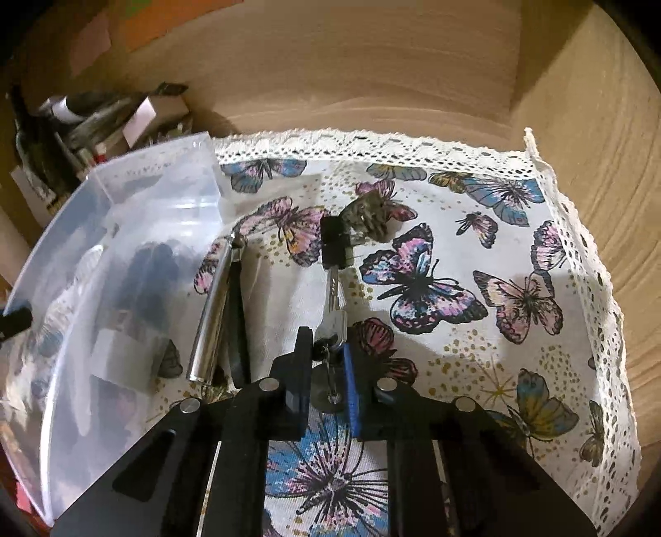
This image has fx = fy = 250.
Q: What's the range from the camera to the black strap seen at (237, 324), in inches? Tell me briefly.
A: Maybe 5.4 inches.
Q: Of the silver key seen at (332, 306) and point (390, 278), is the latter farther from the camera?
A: Yes.
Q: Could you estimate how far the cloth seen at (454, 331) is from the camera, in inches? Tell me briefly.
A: Maybe 5.0 inches.
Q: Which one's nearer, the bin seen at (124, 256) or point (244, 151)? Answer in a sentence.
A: The bin seen at (124, 256) is closer to the camera.
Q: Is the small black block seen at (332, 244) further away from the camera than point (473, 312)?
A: Yes.
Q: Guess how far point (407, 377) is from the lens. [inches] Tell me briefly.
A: Roughly 4.6 inches from the viewpoint.
